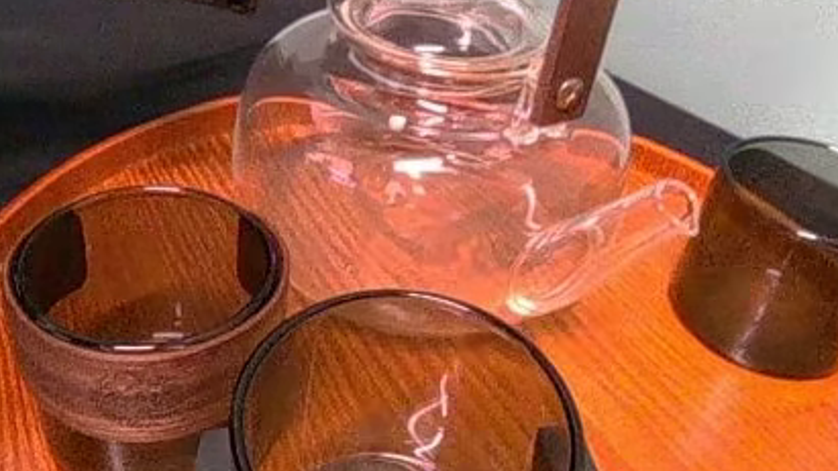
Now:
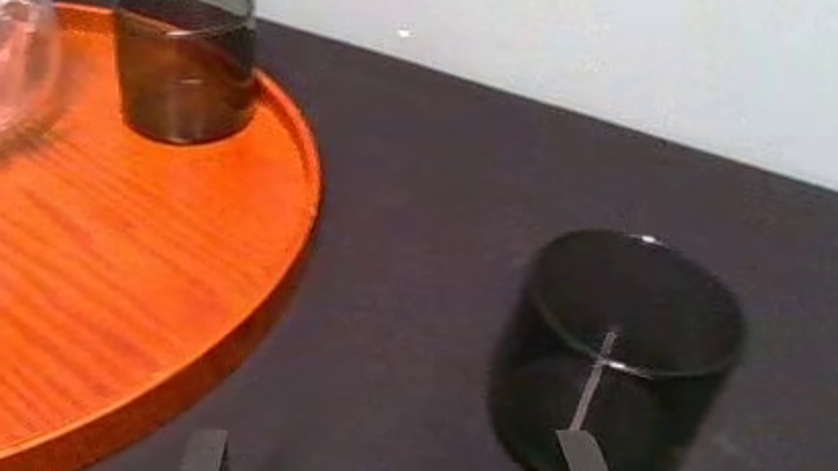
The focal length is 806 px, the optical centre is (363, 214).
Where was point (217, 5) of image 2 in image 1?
[832, 188]
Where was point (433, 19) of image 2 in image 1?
out of view
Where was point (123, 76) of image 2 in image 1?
[689, 259]
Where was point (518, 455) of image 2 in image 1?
out of view
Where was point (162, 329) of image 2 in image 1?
out of view
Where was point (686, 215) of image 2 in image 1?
out of view
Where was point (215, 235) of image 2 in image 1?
out of view
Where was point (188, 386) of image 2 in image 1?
out of view
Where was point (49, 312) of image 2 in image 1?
out of view
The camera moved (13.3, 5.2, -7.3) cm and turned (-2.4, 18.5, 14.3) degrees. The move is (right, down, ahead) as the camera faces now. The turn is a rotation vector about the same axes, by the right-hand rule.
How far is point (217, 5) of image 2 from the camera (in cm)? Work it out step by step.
Same point in image 1: (832, 188)
Lens distortion: small
Without the rotation = (832, 188) rotated by (2.4, -18.5, -14.3) degrees = (512, 87)
Parallax in x = 512 - 217 = 295 px
Pixels from centre = 512 - 363 = 149 px
Depth = (focal length · move right - pixels from centre · move ahead) / parallax = (806 · 13.3 - 149 · (-7.3)) / 295 = (10719.8 - (-1087.7)) / 295 = 11807.5 / 295 = 40.0 cm
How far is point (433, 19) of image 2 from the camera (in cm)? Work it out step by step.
Same point in image 1: out of view, so can't triangulate
Estimated depth ≈ 48.2 cm
